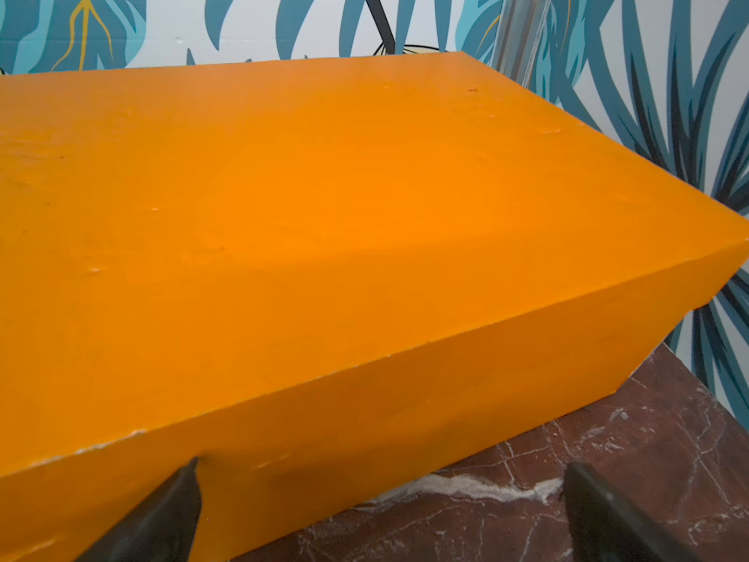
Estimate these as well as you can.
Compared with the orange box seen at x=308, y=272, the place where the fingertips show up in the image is lower.
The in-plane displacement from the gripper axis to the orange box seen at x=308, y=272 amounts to 2 cm to the left and 3 cm up.
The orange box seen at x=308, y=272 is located 6 cm from the end effector's fingertips.
